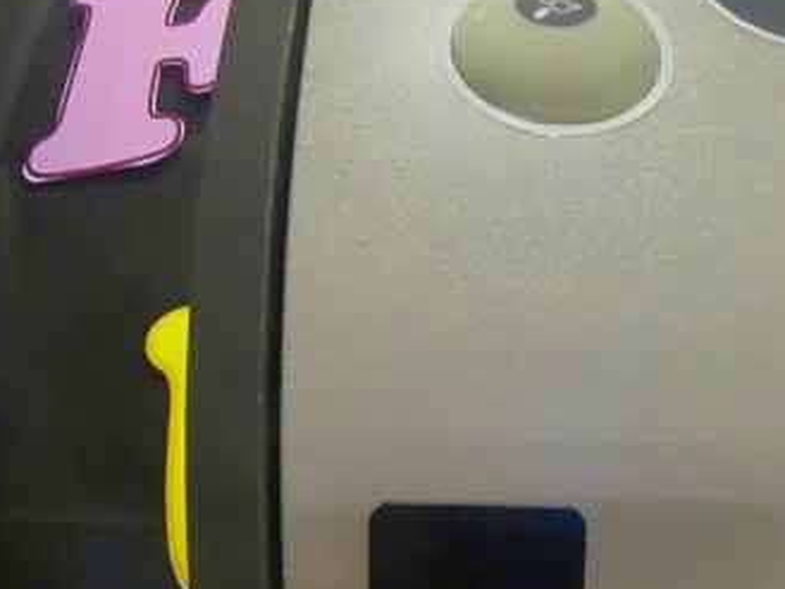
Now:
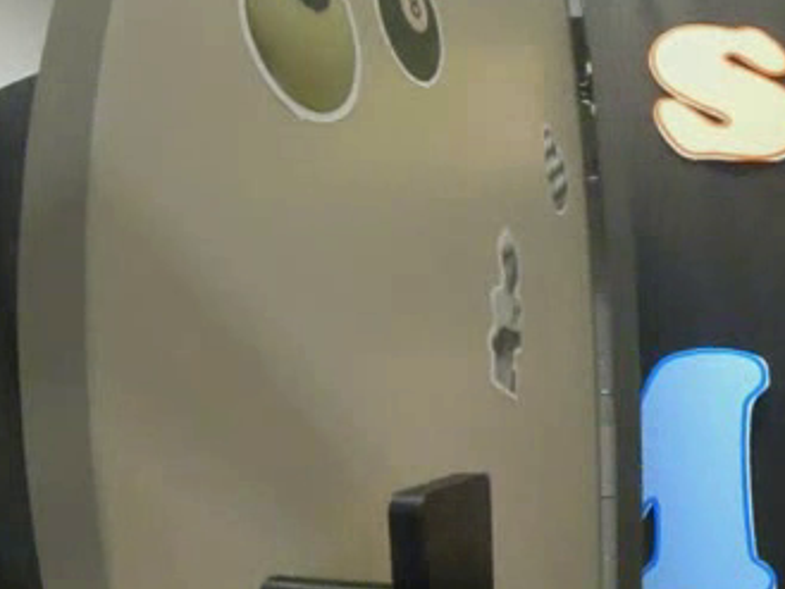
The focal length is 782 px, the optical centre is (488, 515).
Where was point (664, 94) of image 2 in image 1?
hidden
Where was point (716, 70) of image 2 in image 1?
out of view
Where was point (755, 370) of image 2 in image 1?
out of view
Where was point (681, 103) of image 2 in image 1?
hidden
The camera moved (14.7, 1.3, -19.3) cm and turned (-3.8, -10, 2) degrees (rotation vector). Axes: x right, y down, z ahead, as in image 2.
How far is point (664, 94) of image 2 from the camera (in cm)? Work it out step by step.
In image 1: hidden, so can't triangulate
Depth by eye ≈ 83.0 cm
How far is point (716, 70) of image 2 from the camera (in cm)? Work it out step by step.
In image 1: out of view, so can't triangulate
Depth by eye ≈ 81.1 cm
